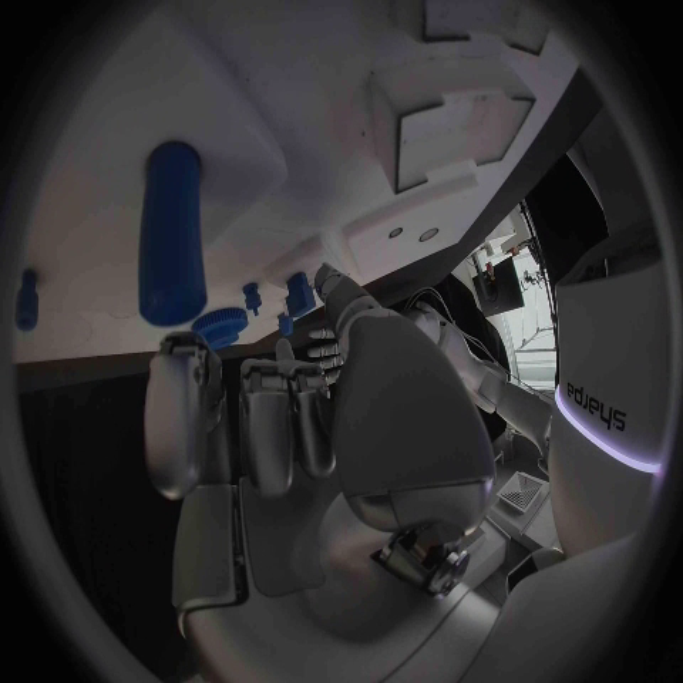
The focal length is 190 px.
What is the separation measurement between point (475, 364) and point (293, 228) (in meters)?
0.540

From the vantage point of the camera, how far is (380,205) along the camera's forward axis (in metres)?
0.118

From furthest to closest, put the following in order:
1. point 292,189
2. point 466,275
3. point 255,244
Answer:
1. point 466,275
2. point 255,244
3. point 292,189

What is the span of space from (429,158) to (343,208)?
0.059m

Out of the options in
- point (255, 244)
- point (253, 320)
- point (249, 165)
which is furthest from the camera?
point (253, 320)

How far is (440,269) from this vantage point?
0.410 m

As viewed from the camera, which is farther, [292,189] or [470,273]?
[470,273]

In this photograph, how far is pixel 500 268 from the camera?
3.955 feet

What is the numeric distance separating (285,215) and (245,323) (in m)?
0.127

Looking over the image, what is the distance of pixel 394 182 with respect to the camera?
0.235 ft

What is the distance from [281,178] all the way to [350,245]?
0.303 feet

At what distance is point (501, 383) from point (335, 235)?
0.574m

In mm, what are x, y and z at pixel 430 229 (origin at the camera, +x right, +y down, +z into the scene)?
(91, -87, 160)

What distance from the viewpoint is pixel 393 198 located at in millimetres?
114

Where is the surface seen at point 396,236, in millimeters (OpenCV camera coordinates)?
(53, -75, 156)

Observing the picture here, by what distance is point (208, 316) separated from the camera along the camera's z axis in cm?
15.7

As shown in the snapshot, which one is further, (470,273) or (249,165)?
(470,273)

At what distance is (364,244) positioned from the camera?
0.151m

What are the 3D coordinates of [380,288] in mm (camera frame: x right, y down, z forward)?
(86, -83, 362)

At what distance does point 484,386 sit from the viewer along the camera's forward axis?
43.8 centimetres

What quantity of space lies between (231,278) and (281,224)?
56mm

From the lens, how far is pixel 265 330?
30.4 cm
